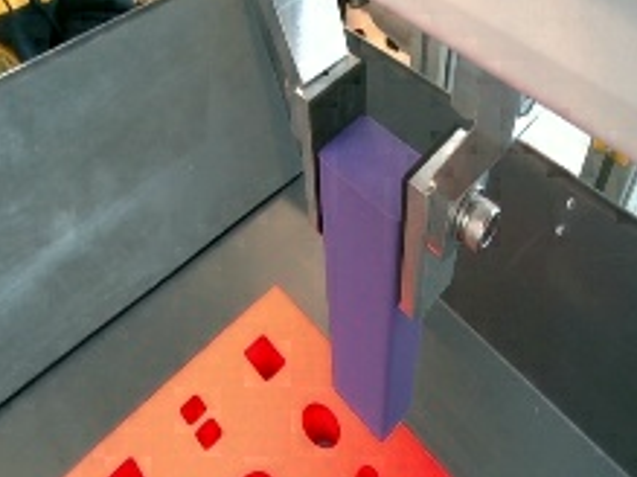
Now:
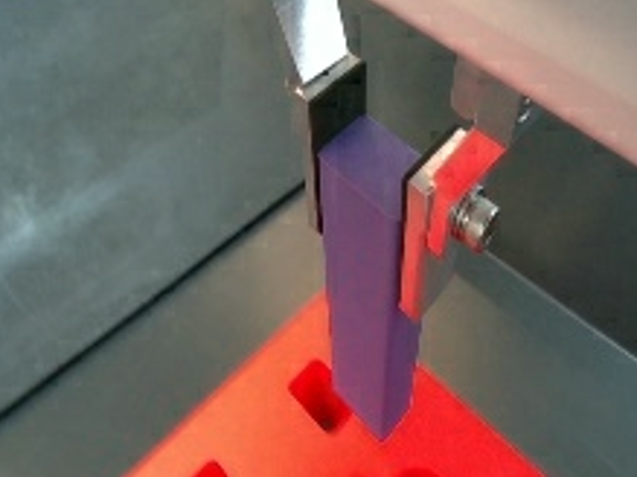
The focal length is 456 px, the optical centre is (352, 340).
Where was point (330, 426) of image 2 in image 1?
[268, 376]
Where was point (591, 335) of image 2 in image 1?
[458, 322]
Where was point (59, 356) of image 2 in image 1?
[93, 323]
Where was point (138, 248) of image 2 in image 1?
[146, 247]
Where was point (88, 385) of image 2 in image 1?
[114, 344]
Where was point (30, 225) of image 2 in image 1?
[72, 232]
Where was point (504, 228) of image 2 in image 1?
hidden
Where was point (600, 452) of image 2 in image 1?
[447, 399]
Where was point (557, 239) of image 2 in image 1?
hidden
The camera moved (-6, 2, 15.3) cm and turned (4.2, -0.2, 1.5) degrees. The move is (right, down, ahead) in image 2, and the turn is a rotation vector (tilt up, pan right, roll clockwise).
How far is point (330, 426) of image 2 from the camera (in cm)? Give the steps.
Match in image 1: (268, 376)
Lens distortion: small, but non-square pixels can throw off triangulation
Depth by eye ≈ 28.2 cm
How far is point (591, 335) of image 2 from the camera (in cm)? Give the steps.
Match in image 1: (458, 322)
Lens distortion: small
Corrected for the turn = (458, 322) rotated by (-4.2, 0.2, -1.5) degrees = (460, 353)
Parallax in x = 460 - 591 = -131 px
Pixels from centre = 460 - 352 = 108 px
Depth = (focal length × move right - pixels from centre × move ahead) / parallax = (456 × (-6) - 108 × 15.3) / (-131) = (-2736 - 1652.4) / (-131) = -4388.4 / (-131) = 33.5 cm
